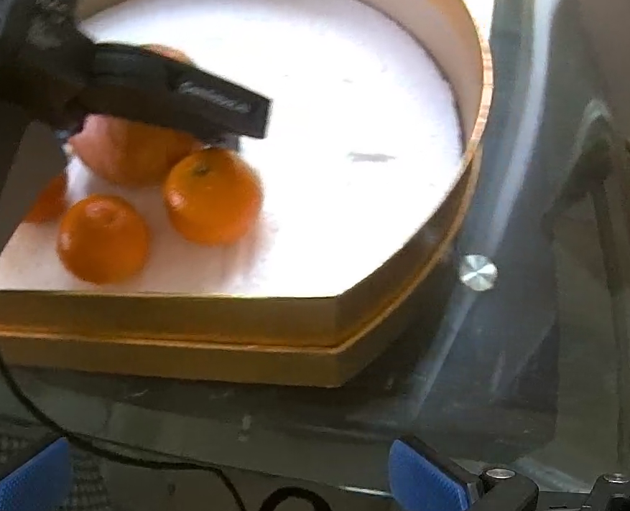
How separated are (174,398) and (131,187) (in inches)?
4.51

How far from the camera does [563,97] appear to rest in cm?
36.1

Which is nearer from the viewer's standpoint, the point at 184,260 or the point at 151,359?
the point at 151,359

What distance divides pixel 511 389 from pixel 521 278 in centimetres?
6.3

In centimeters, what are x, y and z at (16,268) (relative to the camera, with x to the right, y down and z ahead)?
(-16.7, 0.3, 27.0)

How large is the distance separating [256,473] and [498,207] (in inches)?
7.82

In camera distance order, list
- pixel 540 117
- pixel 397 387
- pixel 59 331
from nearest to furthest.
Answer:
pixel 59 331
pixel 397 387
pixel 540 117

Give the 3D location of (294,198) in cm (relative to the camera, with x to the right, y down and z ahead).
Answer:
(-1.0, -3.0, 27.9)

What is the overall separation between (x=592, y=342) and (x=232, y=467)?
200 millimetres

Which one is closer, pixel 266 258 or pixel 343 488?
pixel 343 488

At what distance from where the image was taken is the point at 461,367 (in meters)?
0.254

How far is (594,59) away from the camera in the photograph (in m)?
0.400

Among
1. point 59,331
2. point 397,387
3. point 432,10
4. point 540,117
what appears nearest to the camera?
point 59,331

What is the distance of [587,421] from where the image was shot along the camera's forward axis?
24.2 centimetres

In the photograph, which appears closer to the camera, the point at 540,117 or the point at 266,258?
the point at 266,258

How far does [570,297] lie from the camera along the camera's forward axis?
0.903ft

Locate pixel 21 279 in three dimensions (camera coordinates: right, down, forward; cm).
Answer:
(-16.1, 1.0, 26.6)

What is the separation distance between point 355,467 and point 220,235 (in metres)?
0.126

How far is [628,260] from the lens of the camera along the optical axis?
0.958 ft

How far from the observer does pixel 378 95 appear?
0.311 meters

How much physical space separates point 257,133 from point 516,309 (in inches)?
6.22

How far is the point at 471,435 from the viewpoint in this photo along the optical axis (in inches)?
9.39

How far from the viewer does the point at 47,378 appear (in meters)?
0.256
